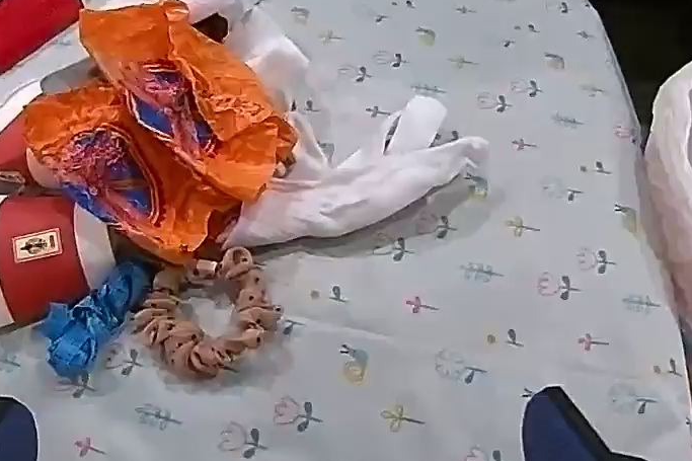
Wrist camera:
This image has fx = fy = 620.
> Should the camera pan right to bring the beige fabric scrunchie to the centre of the shot?
A: yes
B: no
B: no
> Is the red-and-white paper cup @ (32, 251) closer to the right or left edge of the photo?
A: left
B: right
A: left
> After a horizontal flip (left swapped with right), which half of the image would the red-and-white paper cup be in, right or left?
A: left
B: right
B: right
> Would the beige fabric scrunchie survive a crop that discards the right half of the image?
A: yes
B: no
A: yes
